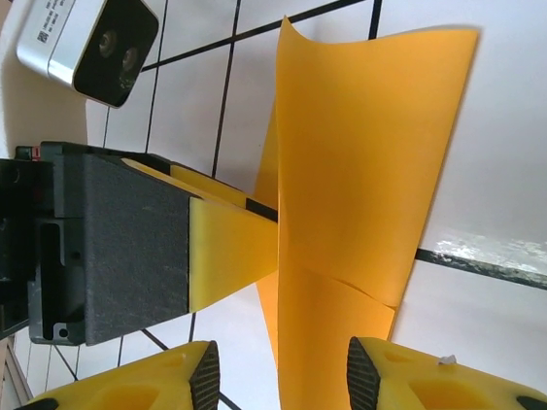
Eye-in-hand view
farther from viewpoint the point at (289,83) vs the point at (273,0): The point at (273,0).
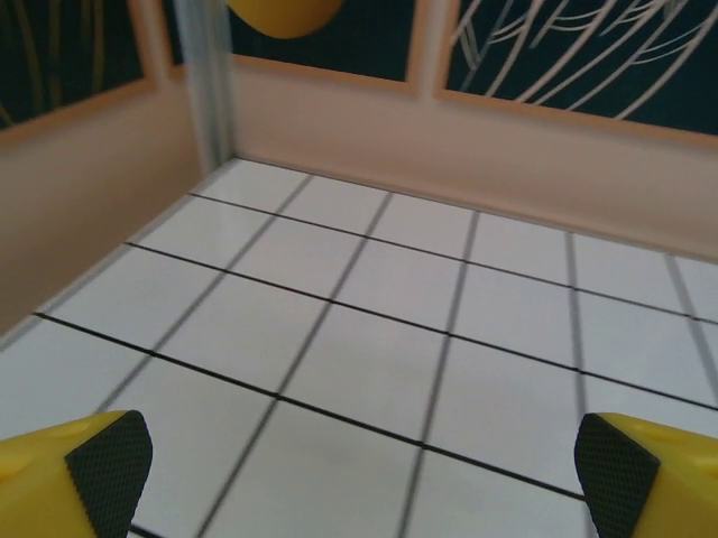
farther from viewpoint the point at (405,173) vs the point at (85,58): The point at (405,173).
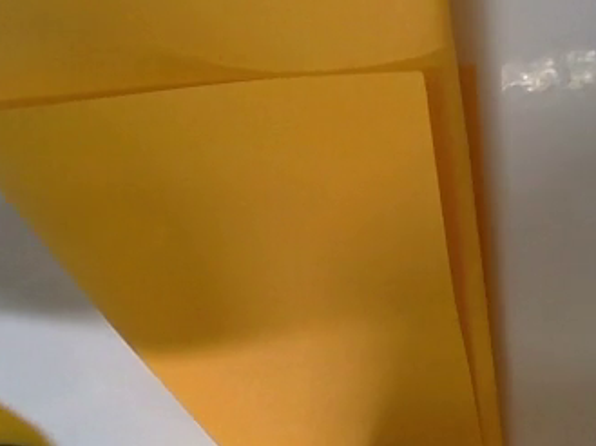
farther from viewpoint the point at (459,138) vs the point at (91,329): The point at (91,329).
